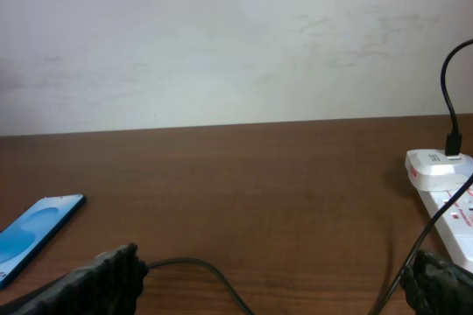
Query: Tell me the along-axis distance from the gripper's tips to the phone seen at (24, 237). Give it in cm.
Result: 20.9 cm
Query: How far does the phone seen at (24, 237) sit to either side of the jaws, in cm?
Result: 32.4 cm to the left
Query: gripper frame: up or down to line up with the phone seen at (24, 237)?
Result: down
